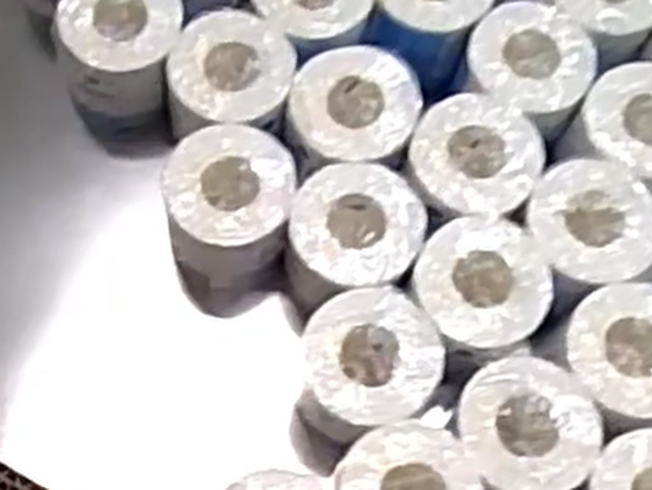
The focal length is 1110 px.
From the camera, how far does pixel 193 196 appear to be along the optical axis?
0.81 meters

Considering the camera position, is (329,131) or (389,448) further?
(329,131)

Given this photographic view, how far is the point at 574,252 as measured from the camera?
828 millimetres

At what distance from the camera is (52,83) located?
0.95 m

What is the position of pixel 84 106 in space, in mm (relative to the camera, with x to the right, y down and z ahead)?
(-204, -117, 920)

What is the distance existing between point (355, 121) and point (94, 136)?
0.24 meters

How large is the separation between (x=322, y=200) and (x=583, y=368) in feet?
0.73

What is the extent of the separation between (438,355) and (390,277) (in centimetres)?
6.7

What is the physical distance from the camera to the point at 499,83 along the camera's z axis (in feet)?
2.87

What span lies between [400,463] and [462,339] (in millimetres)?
105

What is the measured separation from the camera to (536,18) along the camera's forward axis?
89.8cm

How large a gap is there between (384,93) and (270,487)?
316 mm

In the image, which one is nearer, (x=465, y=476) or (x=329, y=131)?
(x=465, y=476)

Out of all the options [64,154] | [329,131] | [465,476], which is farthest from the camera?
[64,154]

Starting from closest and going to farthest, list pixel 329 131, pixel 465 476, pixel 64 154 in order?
pixel 465 476 < pixel 329 131 < pixel 64 154

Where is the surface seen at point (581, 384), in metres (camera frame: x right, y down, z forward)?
(0.180, 0.099, 0.804)

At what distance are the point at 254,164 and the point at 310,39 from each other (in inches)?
4.81

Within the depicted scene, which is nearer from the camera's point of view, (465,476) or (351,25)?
(465,476)

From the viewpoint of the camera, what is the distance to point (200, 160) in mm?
824

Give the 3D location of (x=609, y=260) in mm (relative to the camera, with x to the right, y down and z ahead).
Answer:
(205, 11, 828)

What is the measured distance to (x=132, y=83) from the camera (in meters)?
0.87

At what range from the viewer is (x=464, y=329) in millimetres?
806

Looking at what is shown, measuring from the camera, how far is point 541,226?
2.735 ft
